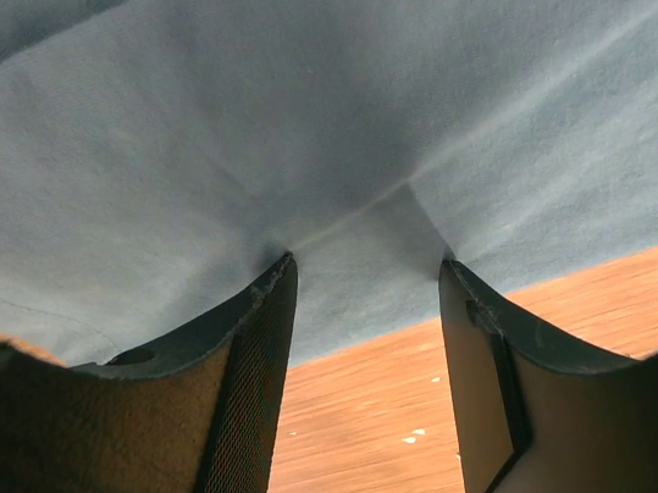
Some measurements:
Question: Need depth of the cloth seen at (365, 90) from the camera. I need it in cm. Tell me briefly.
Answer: Roughly 11.4cm from the viewpoint.

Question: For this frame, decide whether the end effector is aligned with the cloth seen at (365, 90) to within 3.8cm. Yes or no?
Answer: no

